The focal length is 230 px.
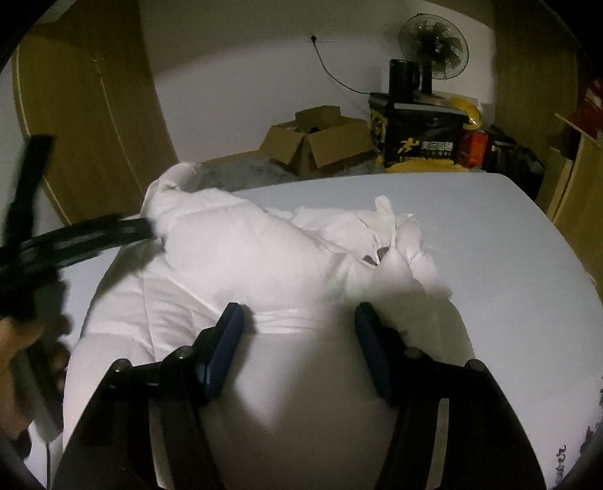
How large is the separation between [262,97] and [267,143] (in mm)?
443

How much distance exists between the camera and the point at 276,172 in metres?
1.220

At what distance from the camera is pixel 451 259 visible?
0.265 m

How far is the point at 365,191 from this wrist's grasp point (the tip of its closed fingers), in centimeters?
31.7

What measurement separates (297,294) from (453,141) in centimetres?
145.3

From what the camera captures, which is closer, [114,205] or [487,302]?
[487,302]

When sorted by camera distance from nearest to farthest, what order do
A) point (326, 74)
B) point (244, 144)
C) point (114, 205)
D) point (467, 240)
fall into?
point (467, 240) < point (114, 205) < point (326, 74) < point (244, 144)

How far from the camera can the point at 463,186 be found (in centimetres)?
37.6

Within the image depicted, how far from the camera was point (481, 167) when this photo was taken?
1.155 metres

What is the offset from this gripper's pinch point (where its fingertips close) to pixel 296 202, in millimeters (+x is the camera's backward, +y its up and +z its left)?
(-264, 120, 5)

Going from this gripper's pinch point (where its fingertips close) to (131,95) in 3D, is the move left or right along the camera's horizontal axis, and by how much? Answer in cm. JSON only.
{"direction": "left", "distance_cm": 99.1}

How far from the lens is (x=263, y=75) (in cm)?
115.6

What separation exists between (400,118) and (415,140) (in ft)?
0.520

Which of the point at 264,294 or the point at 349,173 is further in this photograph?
the point at 349,173

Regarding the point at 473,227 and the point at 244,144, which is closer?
the point at 473,227

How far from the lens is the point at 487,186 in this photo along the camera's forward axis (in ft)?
1.221

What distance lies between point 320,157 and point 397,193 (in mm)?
718

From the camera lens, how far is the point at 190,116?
4.282ft

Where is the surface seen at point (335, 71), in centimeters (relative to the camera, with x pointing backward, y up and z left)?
(-114.4, 113.9, -23.7)

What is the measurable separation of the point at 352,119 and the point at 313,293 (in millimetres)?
1311

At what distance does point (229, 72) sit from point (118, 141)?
2.624ft

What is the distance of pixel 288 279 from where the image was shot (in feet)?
0.408

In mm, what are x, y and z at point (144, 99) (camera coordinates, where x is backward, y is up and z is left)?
(-1009, 969, 986)

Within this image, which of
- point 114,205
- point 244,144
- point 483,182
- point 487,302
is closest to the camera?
point 487,302

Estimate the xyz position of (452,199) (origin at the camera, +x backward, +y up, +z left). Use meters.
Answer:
(-0.349, 0.093, -0.278)

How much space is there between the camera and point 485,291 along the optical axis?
0.221 metres
